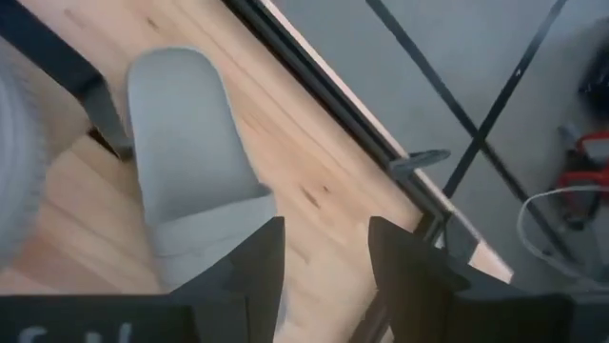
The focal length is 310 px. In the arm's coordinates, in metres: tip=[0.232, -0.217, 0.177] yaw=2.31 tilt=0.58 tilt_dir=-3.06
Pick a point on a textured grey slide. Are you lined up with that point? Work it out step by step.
Textured grey slide: at (207, 201)
Where the gripper would land: (251, 212)
Offset right in the picture ≈ -0.029 m
Offset up in the picture ≈ 0.008 m
Picture right, in the arm's axes = (cos(yaw), sin(yaw)) = (cos(2.31), sin(2.31)) = (-0.674, 0.739)
Picture up, in the arm's axes = (-sin(yaw), cos(yaw)) = (-0.739, -0.674)
Move = offset right × picture right + offset up × picture up = -0.029 × (-0.674, 0.739) + 0.008 × (-0.739, -0.674) = (0.014, -0.027) m
Target = tip + move = (0.232, -0.217) + (0.014, -0.027) = (0.246, -0.244) m
Distance to move = √(0.014² + (-0.027)²) = 0.030 m
Lined up (within 0.02 m)? 0.030 ≥ 0.02, so no
